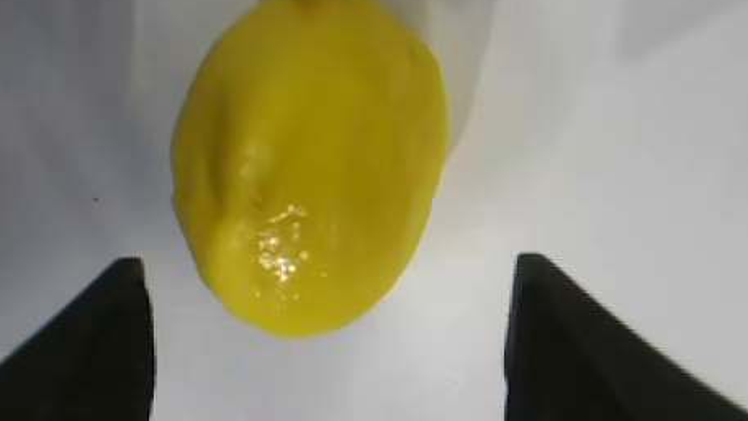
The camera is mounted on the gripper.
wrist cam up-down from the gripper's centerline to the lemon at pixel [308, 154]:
up 0.6 inches
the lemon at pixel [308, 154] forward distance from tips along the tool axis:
1.0 inches
